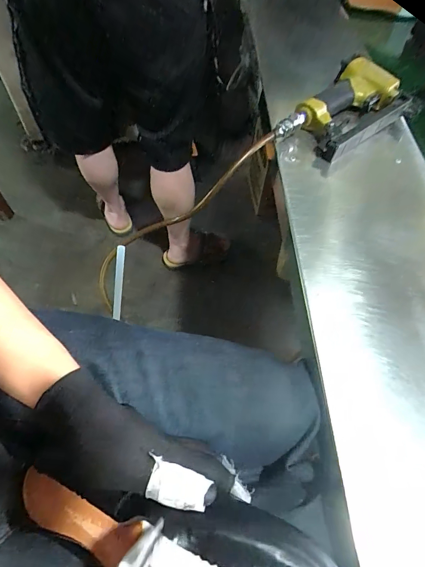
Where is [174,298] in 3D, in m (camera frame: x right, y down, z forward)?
(-0.145, 0.058, 1.280)

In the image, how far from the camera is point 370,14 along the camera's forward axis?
2.931 ft

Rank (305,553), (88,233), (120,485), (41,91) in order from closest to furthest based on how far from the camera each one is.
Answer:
(305,553), (120,485), (41,91), (88,233)

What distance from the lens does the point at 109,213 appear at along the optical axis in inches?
47.96

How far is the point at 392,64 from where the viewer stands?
1.047 m

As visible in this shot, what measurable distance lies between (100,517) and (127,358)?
5.19 inches

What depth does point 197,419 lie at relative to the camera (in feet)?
1.047

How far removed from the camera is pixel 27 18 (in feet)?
1.970

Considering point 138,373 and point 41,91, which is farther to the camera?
point 41,91

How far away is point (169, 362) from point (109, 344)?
2.72 inches

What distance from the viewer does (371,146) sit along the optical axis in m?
0.565

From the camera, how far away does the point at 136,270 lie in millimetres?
1262

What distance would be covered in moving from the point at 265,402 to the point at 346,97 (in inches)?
20.04

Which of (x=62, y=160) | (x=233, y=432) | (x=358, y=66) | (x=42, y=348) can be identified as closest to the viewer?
(x=42, y=348)

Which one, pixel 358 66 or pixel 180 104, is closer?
pixel 358 66

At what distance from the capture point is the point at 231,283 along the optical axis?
4.241ft

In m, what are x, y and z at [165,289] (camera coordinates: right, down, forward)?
(-0.177, 0.022, 1.276)

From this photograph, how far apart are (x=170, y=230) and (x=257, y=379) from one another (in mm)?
881

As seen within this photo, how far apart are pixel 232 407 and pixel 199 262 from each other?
38.56 inches

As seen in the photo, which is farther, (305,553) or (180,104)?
(180,104)

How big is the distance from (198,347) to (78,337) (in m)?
0.130

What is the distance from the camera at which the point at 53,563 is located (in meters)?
0.276

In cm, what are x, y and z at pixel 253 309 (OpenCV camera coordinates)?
(15.7, 9.9, 128.4)
